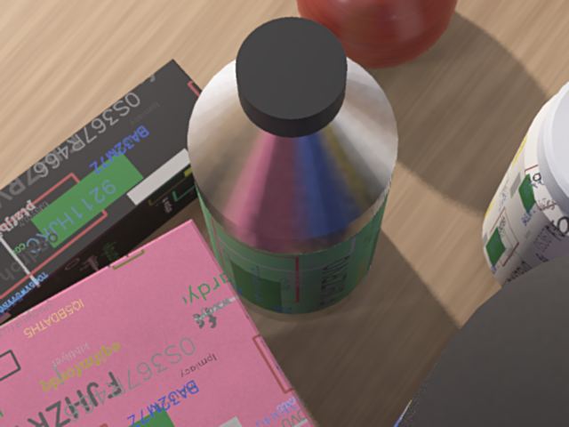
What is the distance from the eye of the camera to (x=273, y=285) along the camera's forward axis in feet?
1.25

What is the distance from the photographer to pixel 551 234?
1.173 ft

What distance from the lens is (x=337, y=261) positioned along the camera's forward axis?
1.188 feet

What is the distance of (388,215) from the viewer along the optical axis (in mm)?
450

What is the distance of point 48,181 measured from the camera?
0.42 meters

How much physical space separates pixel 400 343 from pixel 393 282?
25 mm

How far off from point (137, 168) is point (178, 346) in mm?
163

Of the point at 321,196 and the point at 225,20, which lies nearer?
the point at 321,196

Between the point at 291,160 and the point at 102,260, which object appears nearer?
the point at 291,160

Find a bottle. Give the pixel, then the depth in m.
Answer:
(293, 170), 0.309 m

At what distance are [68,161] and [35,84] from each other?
67mm

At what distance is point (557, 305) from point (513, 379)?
16mm

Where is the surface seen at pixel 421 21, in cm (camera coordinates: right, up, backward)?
(5.4, 7.5, -42.5)

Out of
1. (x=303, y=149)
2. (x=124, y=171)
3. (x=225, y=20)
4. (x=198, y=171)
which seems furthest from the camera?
(x=225, y=20)

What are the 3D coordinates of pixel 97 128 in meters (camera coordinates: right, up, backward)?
(-0.073, 0.033, -0.424)

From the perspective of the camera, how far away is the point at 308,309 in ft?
1.36

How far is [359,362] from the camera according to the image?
16.97 inches

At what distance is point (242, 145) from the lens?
31.1 cm
